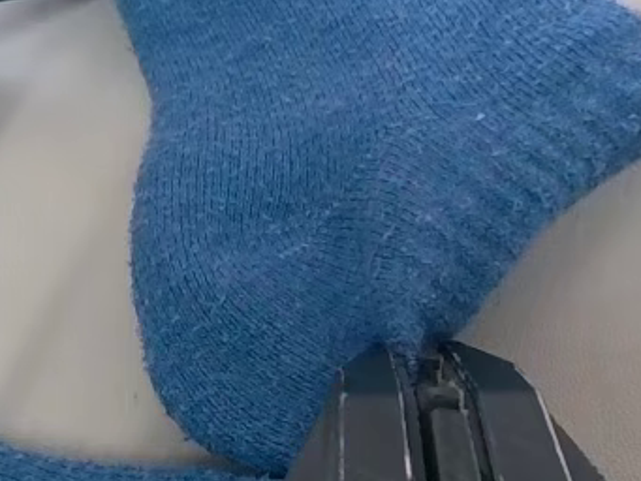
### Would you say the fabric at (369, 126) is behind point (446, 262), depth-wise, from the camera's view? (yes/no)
yes

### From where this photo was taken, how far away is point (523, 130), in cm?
10.3

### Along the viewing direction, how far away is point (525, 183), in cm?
9.8

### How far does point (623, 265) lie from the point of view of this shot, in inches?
4.3

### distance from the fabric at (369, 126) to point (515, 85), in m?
0.023

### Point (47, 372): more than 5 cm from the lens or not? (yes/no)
yes

